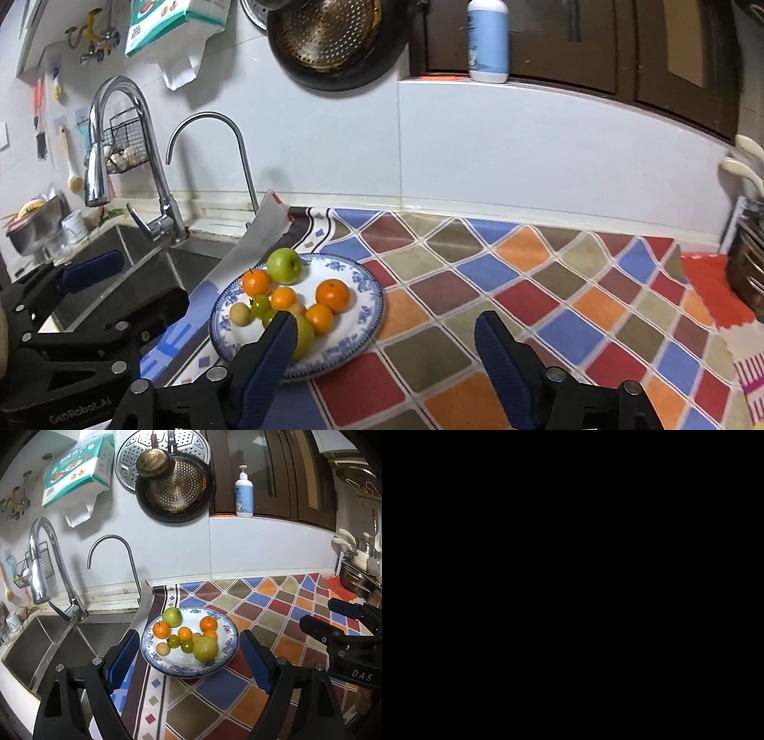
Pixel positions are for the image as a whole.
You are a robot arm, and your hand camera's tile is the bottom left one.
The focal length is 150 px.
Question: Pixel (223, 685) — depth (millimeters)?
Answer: ~215 mm

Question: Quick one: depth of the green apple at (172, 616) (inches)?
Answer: ~13.4 in

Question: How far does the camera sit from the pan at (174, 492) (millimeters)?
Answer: ~321 mm

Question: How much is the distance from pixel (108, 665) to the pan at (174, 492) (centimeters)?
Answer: ~39.7 cm

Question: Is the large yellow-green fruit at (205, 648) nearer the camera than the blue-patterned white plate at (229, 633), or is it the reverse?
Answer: the large yellow-green fruit

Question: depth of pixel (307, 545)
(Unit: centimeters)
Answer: ~44.0 cm

